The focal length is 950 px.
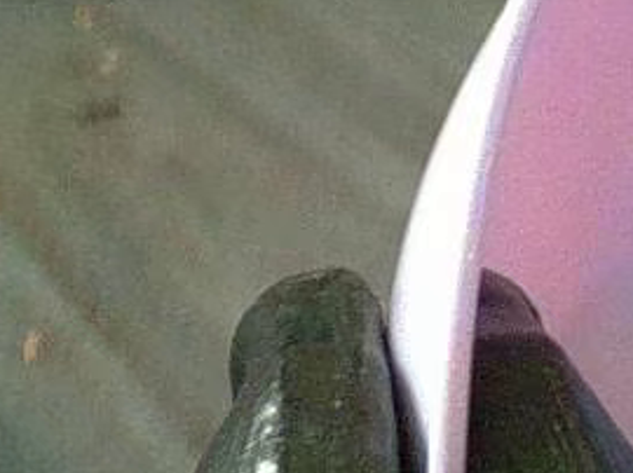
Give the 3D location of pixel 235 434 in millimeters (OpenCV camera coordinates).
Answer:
(-6, 14, 68)

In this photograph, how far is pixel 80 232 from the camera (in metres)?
0.18

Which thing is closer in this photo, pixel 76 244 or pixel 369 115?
pixel 76 244

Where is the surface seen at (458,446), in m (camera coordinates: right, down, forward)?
(0.009, 0.014, 0.062)

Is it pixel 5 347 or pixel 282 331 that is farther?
pixel 5 347

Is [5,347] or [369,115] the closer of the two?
[5,347]

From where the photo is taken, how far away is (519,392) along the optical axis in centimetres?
6.5

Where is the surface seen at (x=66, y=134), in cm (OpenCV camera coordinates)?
(-5.2, -2.1, 20.2)

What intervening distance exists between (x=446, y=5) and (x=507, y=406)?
20.8cm

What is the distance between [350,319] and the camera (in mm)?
76

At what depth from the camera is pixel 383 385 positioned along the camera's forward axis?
0.07m

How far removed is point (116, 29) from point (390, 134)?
7.1cm

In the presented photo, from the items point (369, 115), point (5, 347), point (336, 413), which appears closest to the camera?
point (336, 413)

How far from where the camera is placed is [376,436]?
6.6 cm

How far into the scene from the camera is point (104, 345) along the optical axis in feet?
0.54

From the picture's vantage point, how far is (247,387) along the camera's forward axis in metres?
0.07

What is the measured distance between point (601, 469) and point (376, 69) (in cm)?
18.0

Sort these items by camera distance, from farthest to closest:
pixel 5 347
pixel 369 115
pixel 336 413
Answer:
pixel 369 115 > pixel 5 347 > pixel 336 413

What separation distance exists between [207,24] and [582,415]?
188 millimetres

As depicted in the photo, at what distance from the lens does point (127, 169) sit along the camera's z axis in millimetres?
196

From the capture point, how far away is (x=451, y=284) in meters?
0.07

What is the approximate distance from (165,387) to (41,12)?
0.369ft
